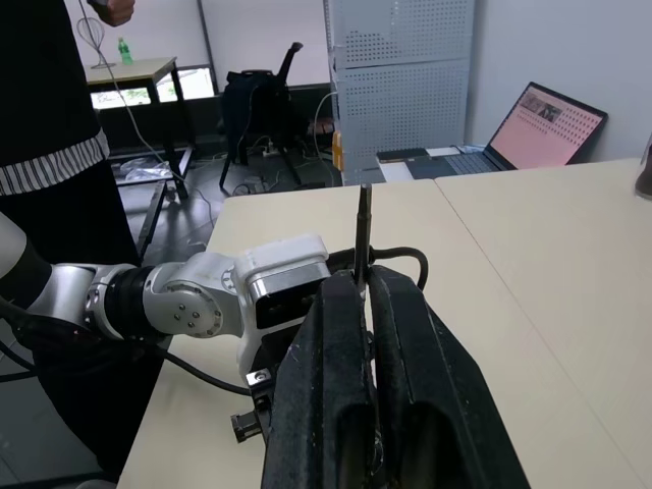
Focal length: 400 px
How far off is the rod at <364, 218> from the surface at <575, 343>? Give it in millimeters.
392

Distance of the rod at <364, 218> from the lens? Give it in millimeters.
104

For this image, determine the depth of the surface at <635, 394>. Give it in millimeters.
340

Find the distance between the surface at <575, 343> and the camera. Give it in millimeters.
393

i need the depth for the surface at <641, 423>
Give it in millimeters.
319

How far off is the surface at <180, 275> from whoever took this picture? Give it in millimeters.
299

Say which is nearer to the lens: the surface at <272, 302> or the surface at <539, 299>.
surface at <272, 302>

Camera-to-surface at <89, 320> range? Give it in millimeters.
326

